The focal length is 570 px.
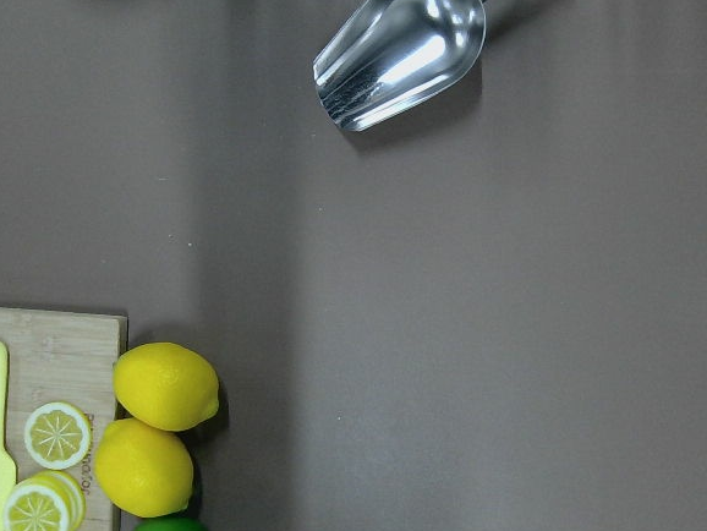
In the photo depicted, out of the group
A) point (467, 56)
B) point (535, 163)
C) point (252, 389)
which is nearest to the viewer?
point (467, 56)

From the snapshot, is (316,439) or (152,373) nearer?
(152,373)

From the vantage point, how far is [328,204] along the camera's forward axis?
491 millimetres

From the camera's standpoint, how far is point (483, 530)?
0.480 metres

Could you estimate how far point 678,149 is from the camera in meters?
0.457

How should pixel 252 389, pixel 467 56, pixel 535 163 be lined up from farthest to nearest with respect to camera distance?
pixel 252 389, pixel 535 163, pixel 467 56

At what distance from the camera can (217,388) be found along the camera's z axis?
1.558 feet

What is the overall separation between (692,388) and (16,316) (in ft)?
1.908

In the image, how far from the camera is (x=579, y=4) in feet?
1.524

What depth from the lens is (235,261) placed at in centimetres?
50.1

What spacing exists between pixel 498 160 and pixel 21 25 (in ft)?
1.462

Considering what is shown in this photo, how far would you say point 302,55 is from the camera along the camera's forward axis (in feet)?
1.613

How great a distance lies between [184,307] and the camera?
50.7cm

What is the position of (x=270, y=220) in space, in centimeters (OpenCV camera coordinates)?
(-7.2, -3.9, 49.7)

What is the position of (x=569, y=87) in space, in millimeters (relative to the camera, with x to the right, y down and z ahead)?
(179, -147, 466)

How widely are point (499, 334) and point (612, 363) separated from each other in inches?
3.72

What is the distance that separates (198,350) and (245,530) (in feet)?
0.536

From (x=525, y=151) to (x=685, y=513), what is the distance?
1.073ft

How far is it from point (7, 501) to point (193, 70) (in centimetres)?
40.4

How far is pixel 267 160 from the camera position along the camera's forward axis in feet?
1.629

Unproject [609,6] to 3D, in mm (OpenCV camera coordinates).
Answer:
(211, -213, 462)

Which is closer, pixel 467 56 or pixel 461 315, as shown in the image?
pixel 467 56
